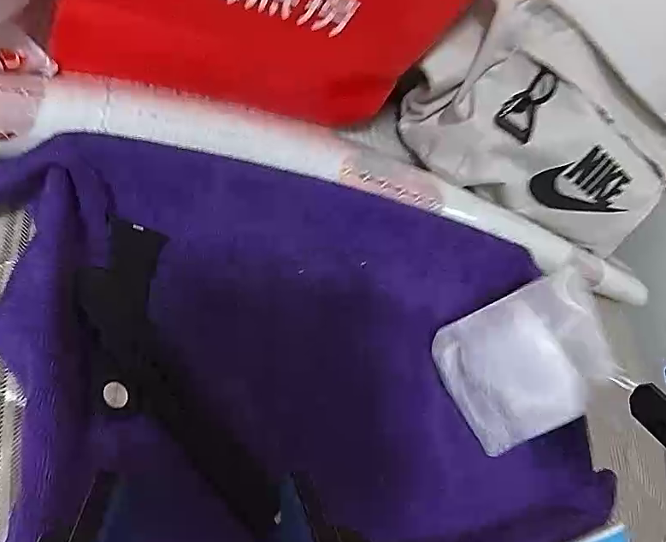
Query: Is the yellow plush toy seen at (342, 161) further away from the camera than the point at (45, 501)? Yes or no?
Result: No yellow plush toy in view, so I can't say.
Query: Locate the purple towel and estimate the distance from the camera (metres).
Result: (325, 358), 0.263 m
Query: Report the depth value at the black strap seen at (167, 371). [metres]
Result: 0.209 m
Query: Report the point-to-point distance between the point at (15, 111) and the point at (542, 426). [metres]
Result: 0.336 m
